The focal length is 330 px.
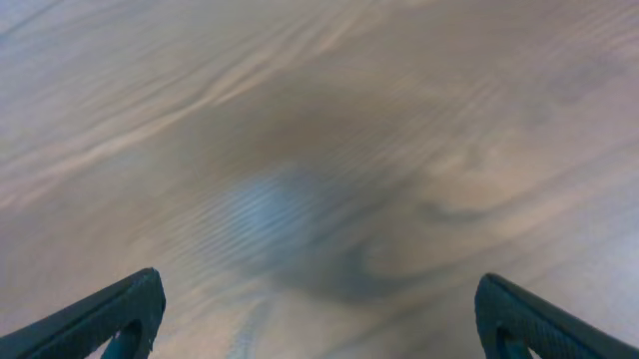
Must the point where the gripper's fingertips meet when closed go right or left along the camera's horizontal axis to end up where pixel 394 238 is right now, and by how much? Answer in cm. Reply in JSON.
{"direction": "right", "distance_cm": 5.6}

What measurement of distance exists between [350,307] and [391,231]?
61 mm

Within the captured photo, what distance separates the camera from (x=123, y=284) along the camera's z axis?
0.083 metres

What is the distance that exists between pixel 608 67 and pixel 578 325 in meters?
0.331

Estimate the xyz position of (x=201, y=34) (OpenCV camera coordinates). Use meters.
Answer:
(-0.129, -0.161, 0.360)

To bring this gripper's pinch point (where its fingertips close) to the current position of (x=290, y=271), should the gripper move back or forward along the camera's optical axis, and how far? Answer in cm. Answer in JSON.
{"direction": "forward", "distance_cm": 13.4}

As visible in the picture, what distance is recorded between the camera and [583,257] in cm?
21.6

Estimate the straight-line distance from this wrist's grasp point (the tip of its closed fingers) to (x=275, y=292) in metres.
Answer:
0.138

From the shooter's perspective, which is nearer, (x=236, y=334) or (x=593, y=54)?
(x=236, y=334)

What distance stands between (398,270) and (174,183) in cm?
19.2

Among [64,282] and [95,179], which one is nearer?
[64,282]

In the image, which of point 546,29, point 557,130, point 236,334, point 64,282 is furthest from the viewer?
point 546,29

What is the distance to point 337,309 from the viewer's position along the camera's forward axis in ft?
0.703

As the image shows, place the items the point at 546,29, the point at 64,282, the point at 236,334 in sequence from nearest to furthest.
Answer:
the point at 236,334
the point at 64,282
the point at 546,29

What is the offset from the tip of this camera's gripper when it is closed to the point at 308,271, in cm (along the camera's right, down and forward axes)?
(-0.6, 3.1, 13.3)

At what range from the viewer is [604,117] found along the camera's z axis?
10.43 inches

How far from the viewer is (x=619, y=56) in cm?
29.3

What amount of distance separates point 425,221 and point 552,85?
0.179 meters

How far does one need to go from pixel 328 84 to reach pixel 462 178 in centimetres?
14.6

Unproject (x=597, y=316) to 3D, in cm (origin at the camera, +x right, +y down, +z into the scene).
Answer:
(17.5, 8.6, 20.0)

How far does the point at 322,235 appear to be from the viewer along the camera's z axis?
0.782 feet

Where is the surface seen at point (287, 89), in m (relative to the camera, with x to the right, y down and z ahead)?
(-0.028, -0.085, 0.308)

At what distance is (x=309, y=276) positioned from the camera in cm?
22.5

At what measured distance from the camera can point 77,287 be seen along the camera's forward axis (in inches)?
9.30

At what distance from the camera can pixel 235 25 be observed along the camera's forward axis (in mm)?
361

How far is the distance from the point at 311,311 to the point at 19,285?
221 mm
